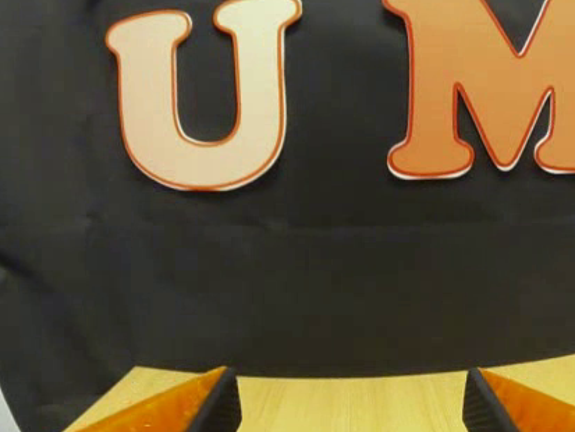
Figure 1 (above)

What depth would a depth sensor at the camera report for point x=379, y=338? around 0.639 m
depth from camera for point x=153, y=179 around 0.645 m
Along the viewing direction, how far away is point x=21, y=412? around 0.726 m
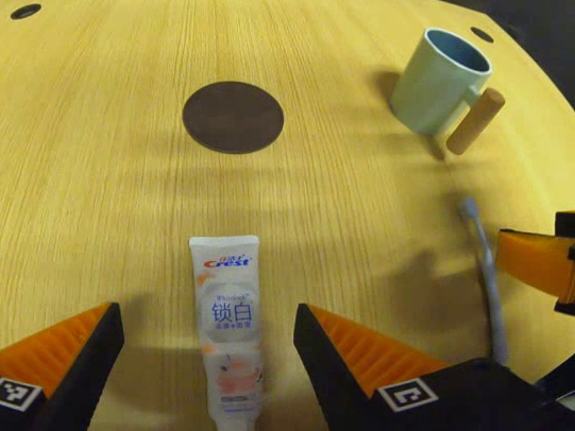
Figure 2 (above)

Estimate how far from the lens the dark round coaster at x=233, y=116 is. around 0.306 m
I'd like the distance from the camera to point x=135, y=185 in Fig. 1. around 0.656 m
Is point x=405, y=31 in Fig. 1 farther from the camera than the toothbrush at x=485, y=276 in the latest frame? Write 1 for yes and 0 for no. 1
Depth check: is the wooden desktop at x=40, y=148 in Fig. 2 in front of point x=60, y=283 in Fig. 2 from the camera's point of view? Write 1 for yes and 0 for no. 0
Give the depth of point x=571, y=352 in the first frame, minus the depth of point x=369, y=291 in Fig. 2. 0.324 m
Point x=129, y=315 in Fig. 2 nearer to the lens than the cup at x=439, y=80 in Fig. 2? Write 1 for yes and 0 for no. 1
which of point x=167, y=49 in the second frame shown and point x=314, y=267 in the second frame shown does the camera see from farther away point x=167, y=49 in the second frame shown
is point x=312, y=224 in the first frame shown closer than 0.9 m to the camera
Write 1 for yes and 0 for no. 1
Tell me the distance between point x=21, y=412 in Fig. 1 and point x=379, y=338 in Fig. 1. around 0.754 m
